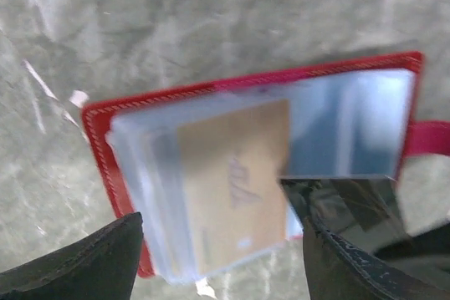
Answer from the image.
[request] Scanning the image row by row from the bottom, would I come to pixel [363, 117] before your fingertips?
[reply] no
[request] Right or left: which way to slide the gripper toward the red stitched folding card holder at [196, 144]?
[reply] left
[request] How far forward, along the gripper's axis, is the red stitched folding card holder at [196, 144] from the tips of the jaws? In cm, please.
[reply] 2.9 centimetres
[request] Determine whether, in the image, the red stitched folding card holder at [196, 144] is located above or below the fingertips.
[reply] above
